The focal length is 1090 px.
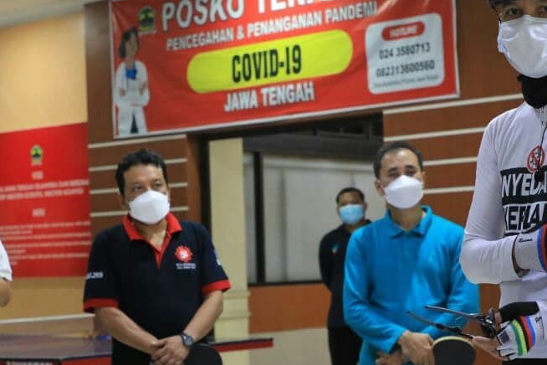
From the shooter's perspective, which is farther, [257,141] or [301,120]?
[257,141]

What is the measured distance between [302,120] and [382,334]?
4227mm

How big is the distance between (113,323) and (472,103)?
3.91 m

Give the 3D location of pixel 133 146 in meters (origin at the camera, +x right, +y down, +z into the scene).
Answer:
(-1.15, -0.30, 8.97)

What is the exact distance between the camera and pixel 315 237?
11.3m

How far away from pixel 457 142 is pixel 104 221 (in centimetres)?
337

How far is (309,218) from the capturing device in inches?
441

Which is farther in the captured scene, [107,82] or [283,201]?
[283,201]

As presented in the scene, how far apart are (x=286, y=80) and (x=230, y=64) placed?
0.54m

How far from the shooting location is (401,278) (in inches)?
159

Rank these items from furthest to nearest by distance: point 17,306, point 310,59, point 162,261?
1. point 17,306
2. point 310,59
3. point 162,261

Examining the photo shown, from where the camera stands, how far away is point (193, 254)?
13.2 ft

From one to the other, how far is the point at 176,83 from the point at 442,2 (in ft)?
7.99

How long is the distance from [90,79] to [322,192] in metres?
3.14

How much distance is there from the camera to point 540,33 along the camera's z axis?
6.36ft

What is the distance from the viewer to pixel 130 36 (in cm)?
897

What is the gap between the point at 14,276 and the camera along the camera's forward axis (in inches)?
390

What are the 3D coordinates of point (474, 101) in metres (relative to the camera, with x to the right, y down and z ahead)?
(1.31, -0.53, 7.10)

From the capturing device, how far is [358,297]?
4.10m

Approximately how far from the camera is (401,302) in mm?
4021

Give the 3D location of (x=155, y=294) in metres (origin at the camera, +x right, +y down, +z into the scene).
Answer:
(-0.43, 0.40, 3.91)

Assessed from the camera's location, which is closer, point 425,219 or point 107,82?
point 425,219

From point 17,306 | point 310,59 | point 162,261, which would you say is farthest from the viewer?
point 17,306
